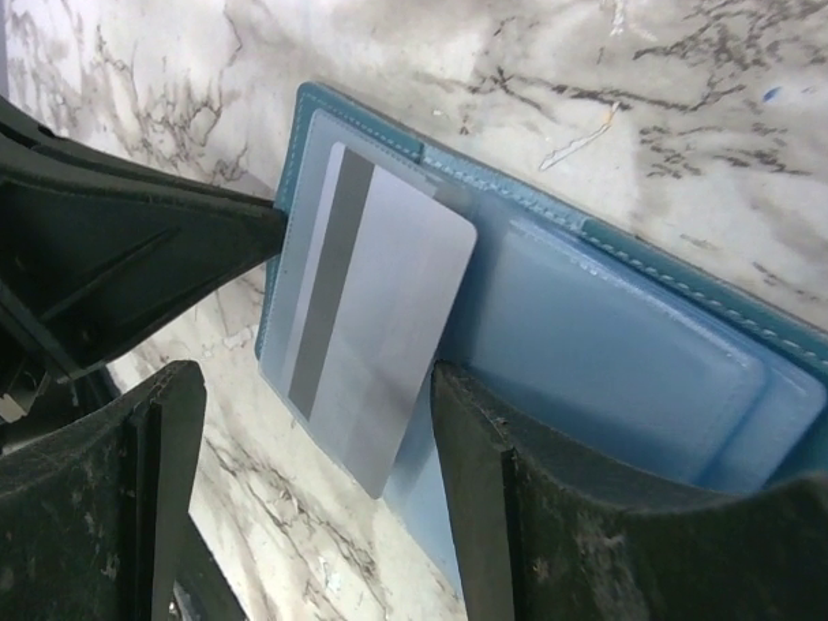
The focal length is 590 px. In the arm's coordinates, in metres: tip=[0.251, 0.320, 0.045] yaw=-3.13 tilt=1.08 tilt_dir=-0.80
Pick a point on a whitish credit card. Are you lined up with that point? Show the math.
Whitish credit card: pixel (378, 262)
Where the gripper would land if lowered vertically: (381, 356)
Gap right in the picture ≈ -0.001 m
Gap up in the picture ≈ 0.026 m
Picture right, in the arm's axes = (cos(yaw), sin(yaw)) = (cos(-3.13), sin(-3.13)) = (-1.000, -0.012)
Picture up, in the arm's axes = (-sin(yaw), cos(yaw)) = (0.012, -1.000)
Move = gap right × picture right + gap up × picture up = -0.001 × (-1.000, -0.012) + 0.026 × (0.012, -1.000) = (0.001, -0.026) m
New position = tip + move = (0.251, 0.320) + (0.001, -0.026) = (0.252, 0.294) m
Distance to move = √(0.001² + (-0.026)²) = 0.026 m
Lined up (within 0.02 m)? 0.026 ≥ 0.02, so no
